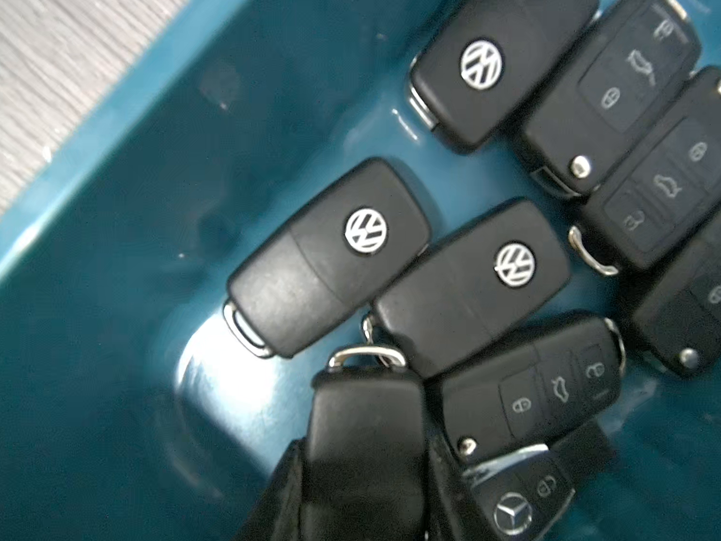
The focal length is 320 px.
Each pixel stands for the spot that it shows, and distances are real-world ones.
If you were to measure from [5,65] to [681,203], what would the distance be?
0.215 m

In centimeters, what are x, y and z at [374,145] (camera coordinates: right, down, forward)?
(0.5, -3.8, 10.5)

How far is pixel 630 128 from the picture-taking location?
0.296ft

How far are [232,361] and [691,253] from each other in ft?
0.488

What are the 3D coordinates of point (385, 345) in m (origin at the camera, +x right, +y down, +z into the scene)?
(0.007, 0.020, 0.092)

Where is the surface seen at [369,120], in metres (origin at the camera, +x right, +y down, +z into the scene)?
(0.003, -0.045, 0.104)

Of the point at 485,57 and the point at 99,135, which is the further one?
the point at 485,57

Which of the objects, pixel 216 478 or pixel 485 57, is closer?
pixel 485 57

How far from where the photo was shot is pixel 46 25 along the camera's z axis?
0.108 metres

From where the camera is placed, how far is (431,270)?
0.091m

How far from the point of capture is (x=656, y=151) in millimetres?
91

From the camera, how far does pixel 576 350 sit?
0.315 ft

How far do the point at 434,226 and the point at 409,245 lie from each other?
22mm

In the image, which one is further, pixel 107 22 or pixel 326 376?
pixel 107 22

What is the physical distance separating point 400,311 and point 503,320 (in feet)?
0.101

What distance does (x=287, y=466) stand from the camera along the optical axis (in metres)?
0.081

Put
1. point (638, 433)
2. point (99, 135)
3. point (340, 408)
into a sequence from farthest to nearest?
point (638, 433) → point (340, 408) → point (99, 135)

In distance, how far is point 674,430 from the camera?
0.100 m

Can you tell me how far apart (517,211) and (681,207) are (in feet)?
0.167

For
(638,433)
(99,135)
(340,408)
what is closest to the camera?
(99,135)

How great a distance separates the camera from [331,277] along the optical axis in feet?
0.296

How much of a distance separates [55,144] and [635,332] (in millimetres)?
197

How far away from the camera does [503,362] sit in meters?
0.095
